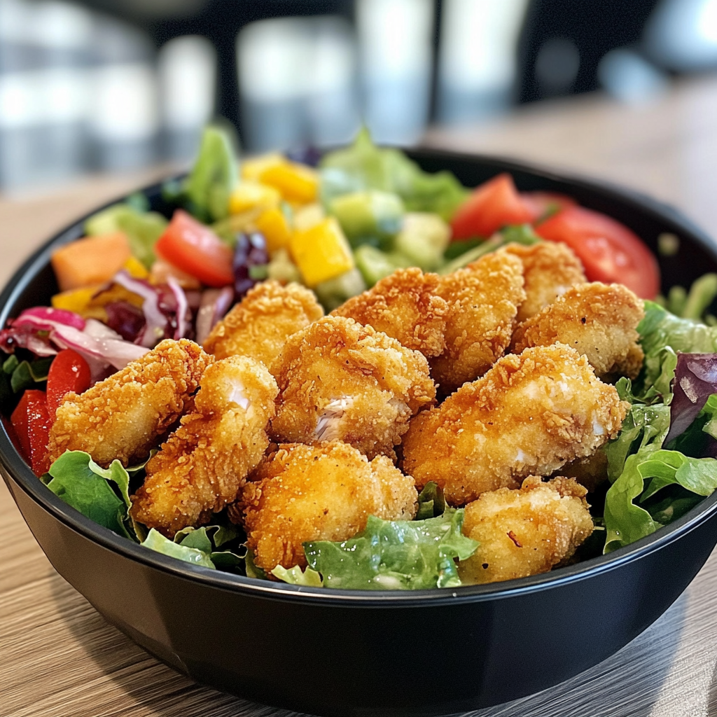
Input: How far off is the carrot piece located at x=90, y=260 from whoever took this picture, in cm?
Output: 50.1cm
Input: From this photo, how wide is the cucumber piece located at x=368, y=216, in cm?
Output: 3.0cm
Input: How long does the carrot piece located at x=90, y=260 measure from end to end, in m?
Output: 0.030m
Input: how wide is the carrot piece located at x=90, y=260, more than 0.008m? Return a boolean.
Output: true
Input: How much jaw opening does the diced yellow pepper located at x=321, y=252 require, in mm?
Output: 24mm
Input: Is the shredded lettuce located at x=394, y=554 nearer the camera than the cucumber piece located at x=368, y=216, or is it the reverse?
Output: the shredded lettuce
